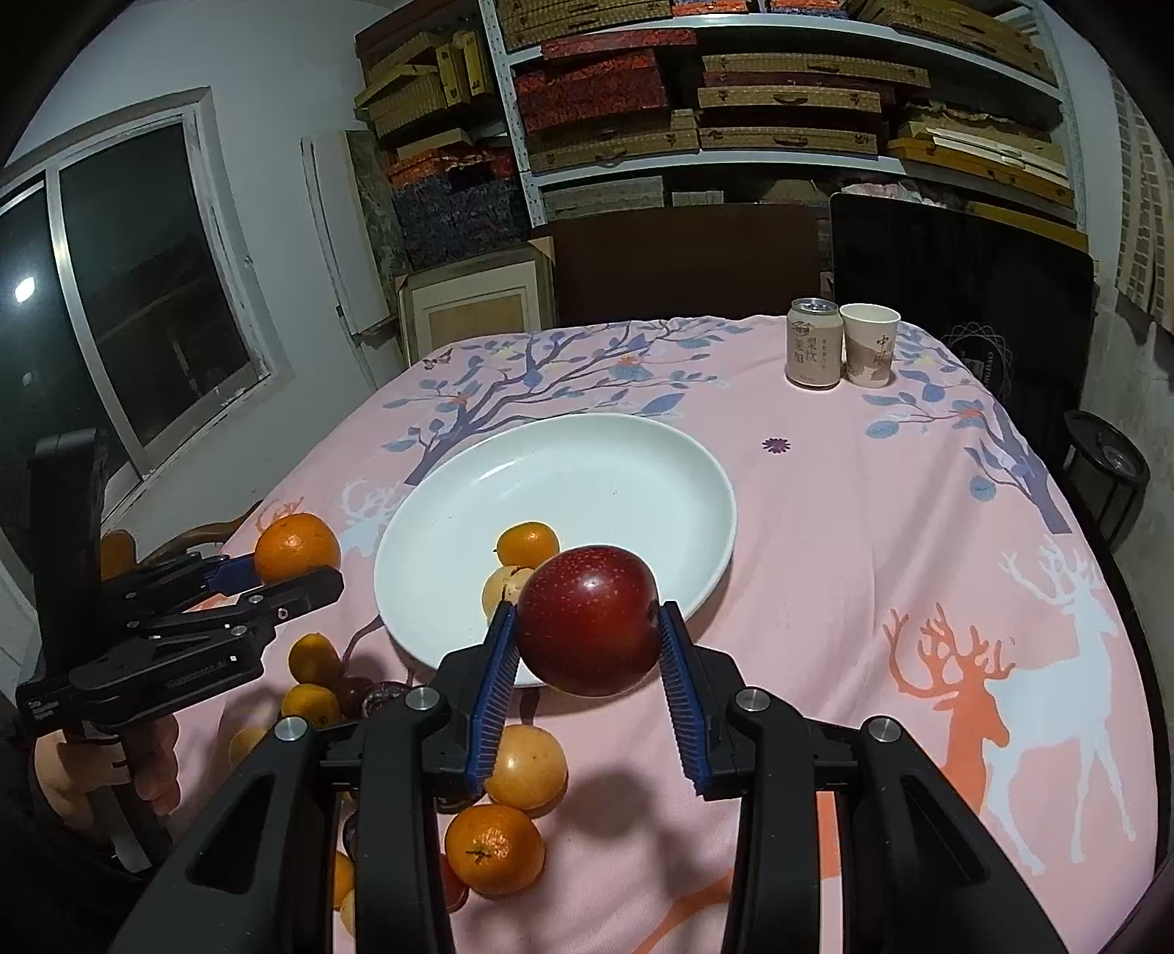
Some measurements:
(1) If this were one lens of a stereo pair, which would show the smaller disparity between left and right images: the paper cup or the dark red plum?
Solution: The paper cup.
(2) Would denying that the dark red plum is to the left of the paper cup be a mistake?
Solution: Yes.
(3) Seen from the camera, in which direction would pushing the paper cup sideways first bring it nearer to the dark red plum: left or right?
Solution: Left.
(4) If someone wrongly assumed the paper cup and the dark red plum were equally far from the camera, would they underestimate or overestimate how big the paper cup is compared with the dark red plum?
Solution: Underestimate.
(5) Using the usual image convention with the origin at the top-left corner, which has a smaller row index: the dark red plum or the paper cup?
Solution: The paper cup.
